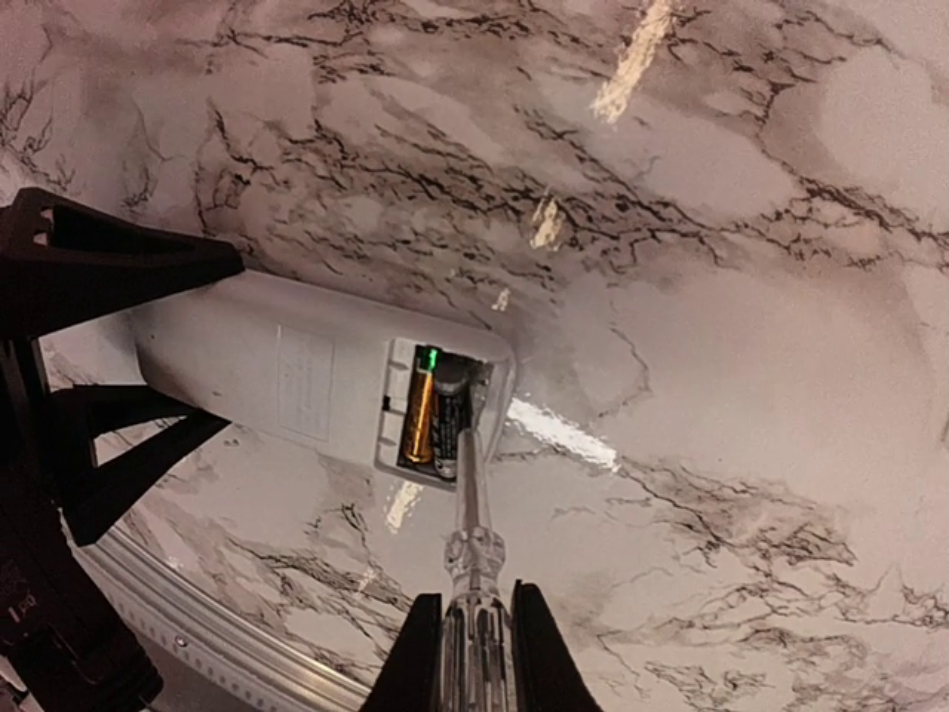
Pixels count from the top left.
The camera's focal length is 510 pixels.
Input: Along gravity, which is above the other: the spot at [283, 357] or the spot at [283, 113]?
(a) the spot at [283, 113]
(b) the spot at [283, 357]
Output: b
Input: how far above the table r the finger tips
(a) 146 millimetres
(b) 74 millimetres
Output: b
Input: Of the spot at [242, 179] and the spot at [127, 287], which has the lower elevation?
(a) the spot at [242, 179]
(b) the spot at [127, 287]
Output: a
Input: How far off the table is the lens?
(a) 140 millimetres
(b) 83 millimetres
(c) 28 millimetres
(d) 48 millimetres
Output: a
